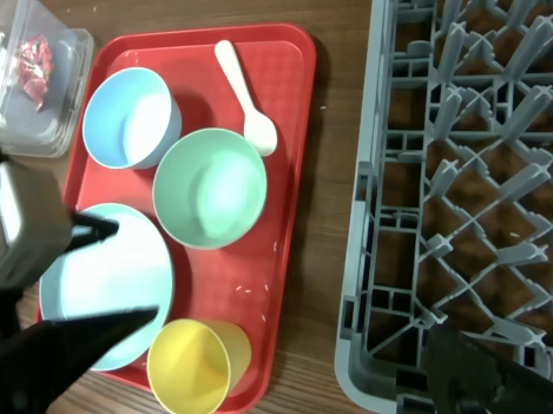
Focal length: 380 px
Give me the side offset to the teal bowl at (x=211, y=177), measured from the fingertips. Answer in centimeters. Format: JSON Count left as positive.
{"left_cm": 3.7}
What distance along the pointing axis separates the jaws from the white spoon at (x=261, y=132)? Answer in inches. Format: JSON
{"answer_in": 13.0}
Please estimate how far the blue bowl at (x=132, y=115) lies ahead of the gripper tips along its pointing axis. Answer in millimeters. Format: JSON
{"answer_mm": 404}
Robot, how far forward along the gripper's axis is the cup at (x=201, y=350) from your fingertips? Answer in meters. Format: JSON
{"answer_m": 0.201}
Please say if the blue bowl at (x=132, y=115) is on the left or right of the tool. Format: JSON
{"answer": "left"}
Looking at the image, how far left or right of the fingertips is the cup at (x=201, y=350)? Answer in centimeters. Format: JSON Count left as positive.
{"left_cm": 4.1}
